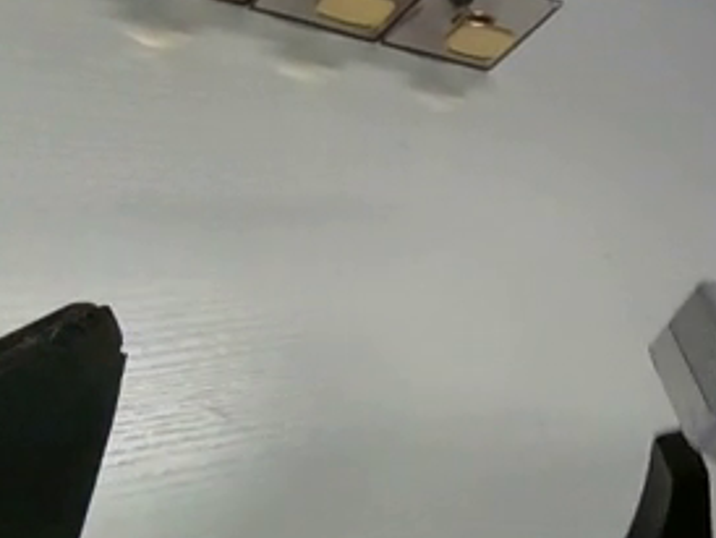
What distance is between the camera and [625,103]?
2.158 feet

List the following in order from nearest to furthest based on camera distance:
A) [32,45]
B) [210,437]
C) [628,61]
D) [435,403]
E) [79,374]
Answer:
[79,374], [210,437], [32,45], [435,403], [628,61]

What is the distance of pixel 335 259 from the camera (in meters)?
0.460

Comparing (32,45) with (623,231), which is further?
(623,231)

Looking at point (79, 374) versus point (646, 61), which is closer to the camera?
point (79, 374)

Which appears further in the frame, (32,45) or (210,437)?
(32,45)

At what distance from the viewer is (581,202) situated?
0.580 m

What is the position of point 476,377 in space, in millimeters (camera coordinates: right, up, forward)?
(55, -50, 473)

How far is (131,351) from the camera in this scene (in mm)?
387

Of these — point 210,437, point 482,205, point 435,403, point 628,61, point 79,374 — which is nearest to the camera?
point 79,374

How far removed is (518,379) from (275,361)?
13.0cm

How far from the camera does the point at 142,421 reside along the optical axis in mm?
376

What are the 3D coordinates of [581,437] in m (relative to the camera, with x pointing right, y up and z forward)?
(0.109, -0.081, 0.492)

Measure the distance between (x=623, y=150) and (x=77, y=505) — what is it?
1.774 feet

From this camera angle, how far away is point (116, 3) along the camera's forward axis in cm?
45.9

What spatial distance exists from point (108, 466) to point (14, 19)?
18.9cm

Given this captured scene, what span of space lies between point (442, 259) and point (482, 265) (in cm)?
2.5

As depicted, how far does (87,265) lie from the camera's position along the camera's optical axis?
0.393 metres

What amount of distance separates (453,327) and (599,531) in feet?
0.379

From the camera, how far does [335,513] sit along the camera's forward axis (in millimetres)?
401

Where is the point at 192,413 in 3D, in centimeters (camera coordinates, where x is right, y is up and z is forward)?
(-6.0, -5.3, 38.9)

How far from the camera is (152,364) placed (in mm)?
389

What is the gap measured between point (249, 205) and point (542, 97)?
23.7cm
